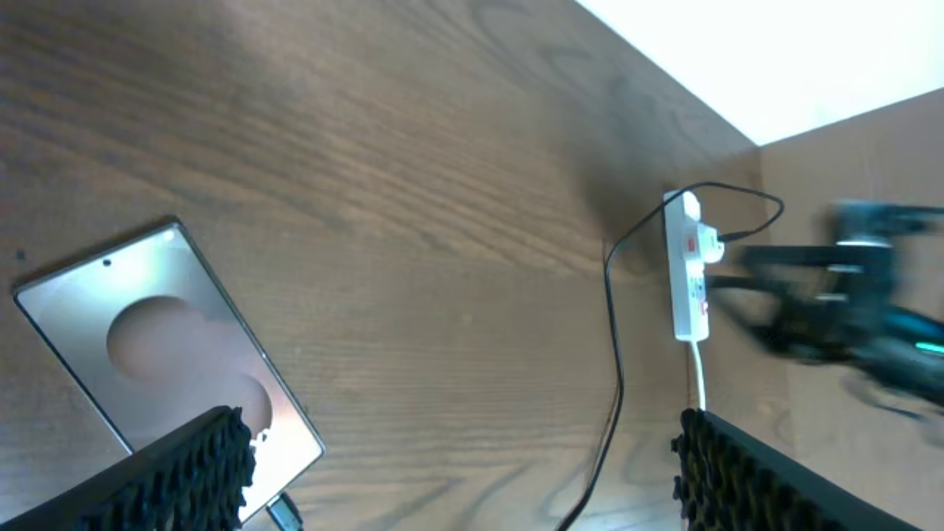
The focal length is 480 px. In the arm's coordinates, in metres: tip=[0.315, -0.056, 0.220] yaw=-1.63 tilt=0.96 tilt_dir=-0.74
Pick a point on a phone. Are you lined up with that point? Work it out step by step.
Phone: at (133, 314)
Spot straight below the gripper: (195, 395)
Error right in the picture ~ -0.033 m
Error up in the picture ~ 0.040 m
Picture right, in the arm's axes = (cos(yaw), sin(yaw)) = (cos(-1.63), sin(-1.63)) = (-0.059, -0.998)
Picture up, in the arm's axes = (-sin(yaw), cos(yaw)) = (0.998, -0.059)
Move = error right * picture right + error up * picture up = -0.033 * (-0.059, -0.998) + 0.040 * (0.998, -0.059) = (0.042, 0.031) m
New position = tip + move = (0.315, -0.056) + (0.042, 0.031) = (0.357, -0.025) m
Distance to move = sqrt(0.042**2 + 0.031**2) = 0.052 m
Lined up (within 0.02 m)? 0.052 >= 0.02, so no
